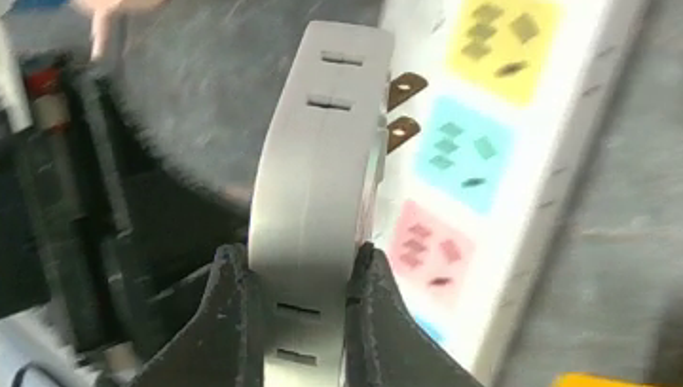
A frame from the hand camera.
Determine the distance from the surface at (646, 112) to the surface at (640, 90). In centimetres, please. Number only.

0.7

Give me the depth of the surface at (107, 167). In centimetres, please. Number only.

24.4

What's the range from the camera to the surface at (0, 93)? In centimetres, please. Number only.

23.2

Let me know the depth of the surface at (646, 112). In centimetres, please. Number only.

26.3

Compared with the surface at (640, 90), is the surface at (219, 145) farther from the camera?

Yep

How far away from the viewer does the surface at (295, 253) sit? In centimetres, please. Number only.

12.8

